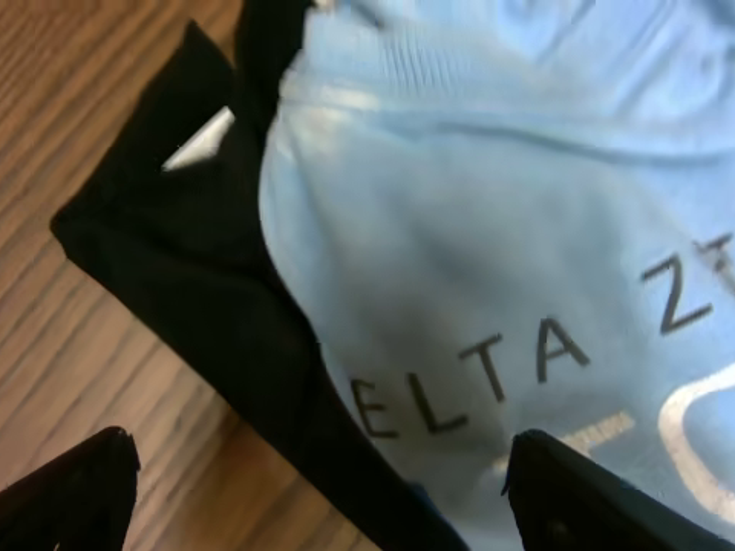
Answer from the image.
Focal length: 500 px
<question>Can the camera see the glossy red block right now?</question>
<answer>No.</answer>
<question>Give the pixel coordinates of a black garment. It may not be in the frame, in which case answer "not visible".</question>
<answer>(189, 260)</answer>
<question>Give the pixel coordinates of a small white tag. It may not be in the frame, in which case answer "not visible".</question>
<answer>(199, 141)</answer>
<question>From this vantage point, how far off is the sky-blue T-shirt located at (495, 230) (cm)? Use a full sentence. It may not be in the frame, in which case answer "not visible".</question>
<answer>From where the picture was taken, the sky-blue T-shirt located at (495, 230) is about 12.1 centimetres away.</answer>
